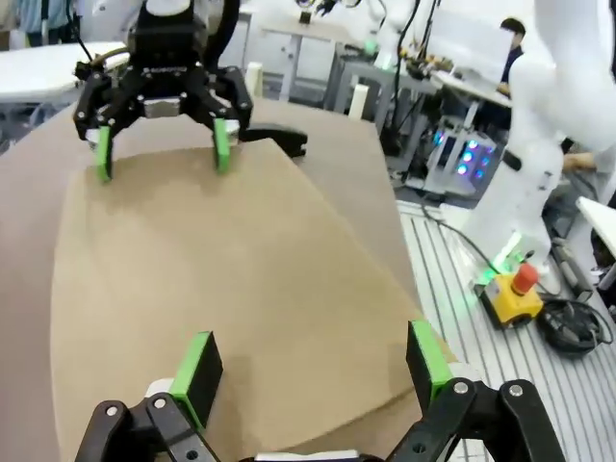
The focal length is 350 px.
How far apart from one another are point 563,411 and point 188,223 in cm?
56.2

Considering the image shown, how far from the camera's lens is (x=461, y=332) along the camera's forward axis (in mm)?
479

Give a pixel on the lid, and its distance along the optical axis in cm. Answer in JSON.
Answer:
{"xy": [241, 269], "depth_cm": 19.6}

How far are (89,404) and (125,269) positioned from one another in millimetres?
82

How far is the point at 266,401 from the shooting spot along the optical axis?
142 mm

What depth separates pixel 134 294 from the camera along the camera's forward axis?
0.565 ft

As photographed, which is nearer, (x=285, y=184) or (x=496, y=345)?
(x=285, y=184)

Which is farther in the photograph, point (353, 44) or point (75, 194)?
point (353, 44)

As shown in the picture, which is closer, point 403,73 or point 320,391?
point 320,391

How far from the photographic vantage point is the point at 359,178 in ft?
1.60

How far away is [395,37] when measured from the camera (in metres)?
1.89

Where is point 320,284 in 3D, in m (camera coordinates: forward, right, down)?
(0.195, 0.007, 0.027)

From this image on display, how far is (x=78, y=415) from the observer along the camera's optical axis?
0.12m

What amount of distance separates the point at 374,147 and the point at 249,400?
0.52 metres

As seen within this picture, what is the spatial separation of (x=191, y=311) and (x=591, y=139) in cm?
53.4

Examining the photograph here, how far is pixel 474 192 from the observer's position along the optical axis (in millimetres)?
2205

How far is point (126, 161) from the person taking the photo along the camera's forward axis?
25.7 cm

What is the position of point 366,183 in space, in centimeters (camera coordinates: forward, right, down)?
(48.1, 8.1, -7.4)
